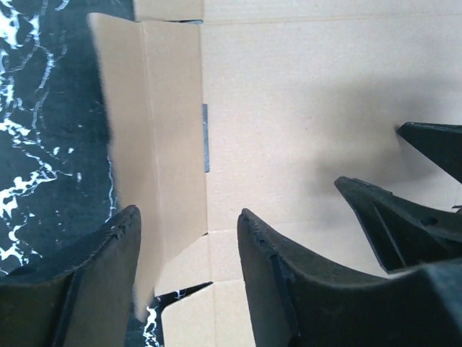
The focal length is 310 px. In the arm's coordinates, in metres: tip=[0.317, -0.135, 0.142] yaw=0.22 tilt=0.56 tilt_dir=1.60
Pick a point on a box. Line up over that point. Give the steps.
Box: at (310, 72)
Where the gripper would land: (172, 150)
Gap right in the image ~ 0.115 m
Gap up in the image ~ 0.064 m
Image right, in the arm's axes = (cos(yaw), sin(yaw)) = (cos(0.22), sin(0.22)) = (0.976, 0.218)
Image up, in the arm's axes = (-sin(yaw), cos(yaw)) = (-0.218, 0.976)
Move = gap right * image right + gap up * image up = 0.115 * (0.976, 0.218) + 0.064 * (-0.218, 0.976) = (0.098, 0.088) m
Goal = tip + move = (0.317, -0.135) + (0.098, 0.088) = (0.415, -0.047) m
Distance to move = sqrt(0.098**2 + 0.088**2) = 0.132 m
Lined up to begin with (within 0.02 m)? 0.132 >= 0.02, so no
